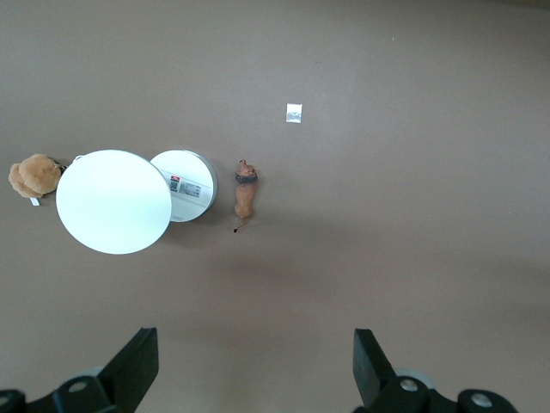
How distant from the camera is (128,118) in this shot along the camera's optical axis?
1.813ft

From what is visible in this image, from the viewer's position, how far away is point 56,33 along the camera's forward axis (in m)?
0.530

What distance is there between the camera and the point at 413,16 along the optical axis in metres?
0.520

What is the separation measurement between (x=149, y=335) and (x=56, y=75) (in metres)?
0.575

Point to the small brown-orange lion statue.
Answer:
(245, 194)

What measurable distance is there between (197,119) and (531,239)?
61.7 centimetres

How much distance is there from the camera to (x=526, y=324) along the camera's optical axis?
2.010 ft

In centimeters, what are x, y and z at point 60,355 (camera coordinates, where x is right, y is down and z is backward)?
(-41.7, 27.9, -63.4)

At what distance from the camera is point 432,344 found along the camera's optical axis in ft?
2.040

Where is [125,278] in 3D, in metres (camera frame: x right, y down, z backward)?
(-0.278, 0.124, -0.604)

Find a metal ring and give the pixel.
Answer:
[77, 158]

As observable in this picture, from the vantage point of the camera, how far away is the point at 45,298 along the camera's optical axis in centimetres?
61.3

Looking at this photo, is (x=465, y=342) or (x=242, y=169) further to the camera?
(x=465, y=342)

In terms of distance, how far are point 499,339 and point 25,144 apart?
0.919m

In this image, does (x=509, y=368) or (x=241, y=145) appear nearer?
(x=241, y=145)

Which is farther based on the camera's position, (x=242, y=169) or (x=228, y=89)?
(x=228, y=89)

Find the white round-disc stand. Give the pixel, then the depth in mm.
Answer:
(129, 196), 358 mm

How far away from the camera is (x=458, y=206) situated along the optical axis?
1.884ft

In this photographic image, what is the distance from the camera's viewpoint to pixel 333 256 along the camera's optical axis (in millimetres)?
593

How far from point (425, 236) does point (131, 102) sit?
0.551m

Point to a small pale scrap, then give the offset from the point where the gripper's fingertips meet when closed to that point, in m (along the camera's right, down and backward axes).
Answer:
(294, 113), offset (0.038, -0.222, -0.385)
